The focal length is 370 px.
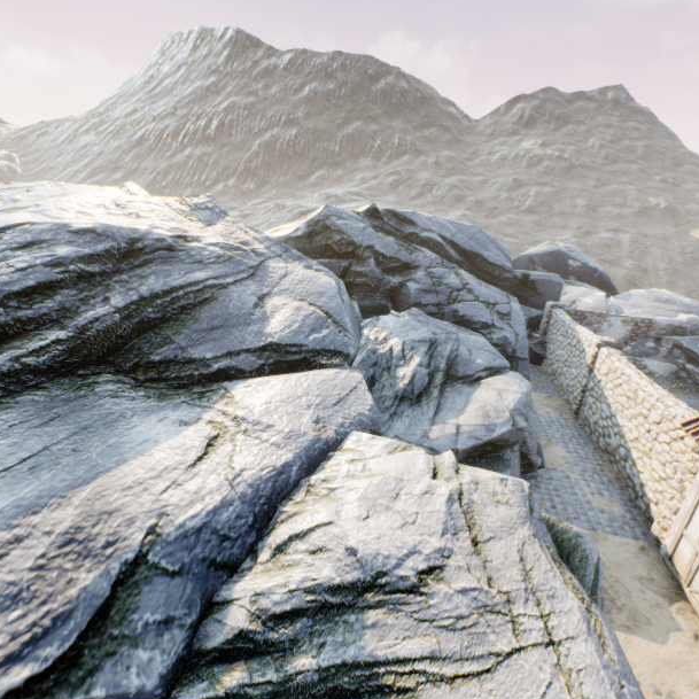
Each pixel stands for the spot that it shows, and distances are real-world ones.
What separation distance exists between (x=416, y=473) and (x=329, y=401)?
2.68 metres

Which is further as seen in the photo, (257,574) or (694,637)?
(694,637)

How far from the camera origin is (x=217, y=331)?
946cm

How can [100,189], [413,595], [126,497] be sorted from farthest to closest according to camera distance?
1. [100,189]
2. [126,497]
3. [413,595]

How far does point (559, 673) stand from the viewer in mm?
3725

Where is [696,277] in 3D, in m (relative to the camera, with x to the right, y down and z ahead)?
(42.38, -8.87, 45.42)

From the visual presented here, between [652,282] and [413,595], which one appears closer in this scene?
[413,595]

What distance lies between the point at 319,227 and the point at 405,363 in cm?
1003

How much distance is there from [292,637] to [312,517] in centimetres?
139

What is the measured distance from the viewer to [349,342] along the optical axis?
1016cm

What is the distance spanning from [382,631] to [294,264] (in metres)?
11.2

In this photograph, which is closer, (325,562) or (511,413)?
(325,562)

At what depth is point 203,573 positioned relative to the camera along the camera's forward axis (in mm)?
4779

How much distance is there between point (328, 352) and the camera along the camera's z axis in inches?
383

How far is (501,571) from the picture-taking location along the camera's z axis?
14.9ft

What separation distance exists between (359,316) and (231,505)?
987 cm

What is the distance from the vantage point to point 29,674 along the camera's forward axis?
137 inches

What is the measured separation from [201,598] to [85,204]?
11473 millimetres

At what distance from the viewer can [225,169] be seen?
244ft

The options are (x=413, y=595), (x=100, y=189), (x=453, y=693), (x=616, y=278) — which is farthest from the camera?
(x=616, y=278)

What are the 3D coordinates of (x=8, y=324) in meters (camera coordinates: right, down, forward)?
(-6.67, -0.50, 7.08)

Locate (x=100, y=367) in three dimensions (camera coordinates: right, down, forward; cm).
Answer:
(-533, 39, 779)

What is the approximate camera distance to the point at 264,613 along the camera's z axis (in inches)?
171
